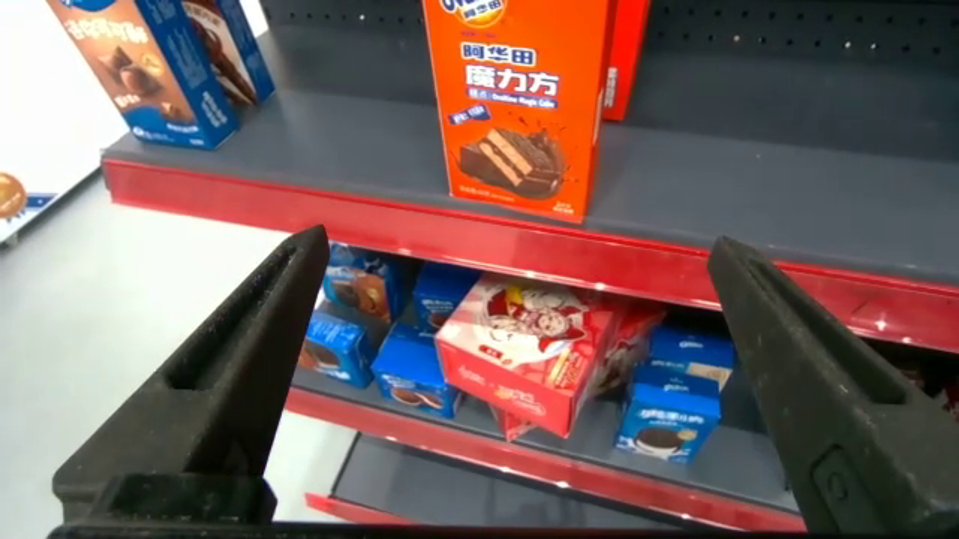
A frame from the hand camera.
If the camera were level and pointing due north, would the blue cookie box @ x=675, y=397 be toward the west or east?
East.
Suppose the planner mirrors the frame horizontally. Which side, right or left, holds the blue cookie box @ x=675, y=397?
Left.
